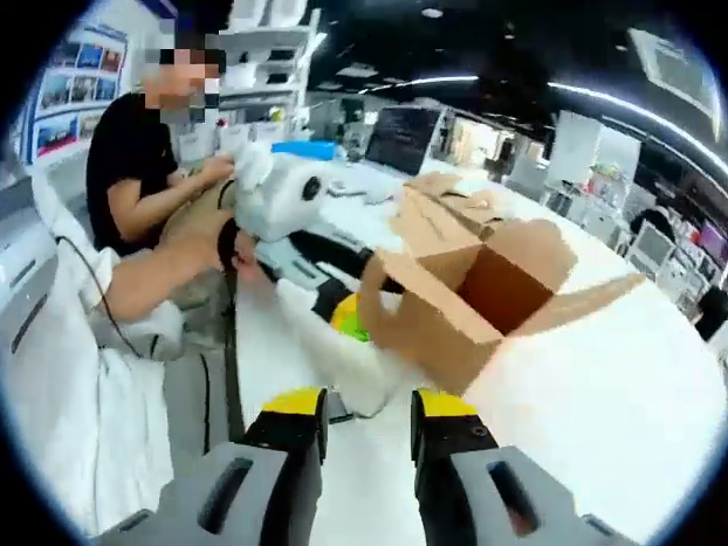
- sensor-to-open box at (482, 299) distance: 225mm.
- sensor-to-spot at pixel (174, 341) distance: 325mm.
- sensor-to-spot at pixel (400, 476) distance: 121mm.
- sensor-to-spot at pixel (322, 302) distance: 183mm.
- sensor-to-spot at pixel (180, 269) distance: 223mm.
